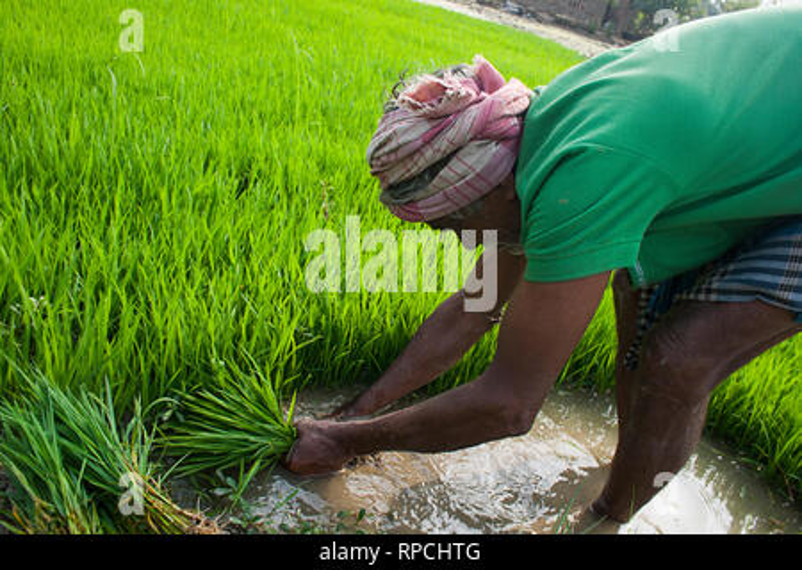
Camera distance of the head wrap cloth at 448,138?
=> 1.16 m
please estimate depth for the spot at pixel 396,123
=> 1.19 m
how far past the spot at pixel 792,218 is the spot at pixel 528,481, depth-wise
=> 0.38 m
